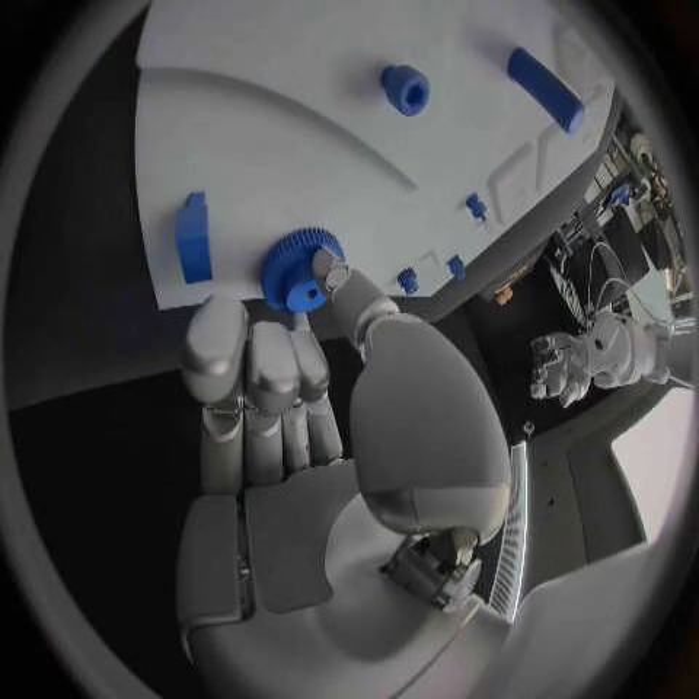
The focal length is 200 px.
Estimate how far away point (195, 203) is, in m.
0.059
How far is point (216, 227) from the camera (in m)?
0.079
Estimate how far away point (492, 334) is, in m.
2.183
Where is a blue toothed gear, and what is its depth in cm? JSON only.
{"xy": [300, 271], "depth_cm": 12.1}
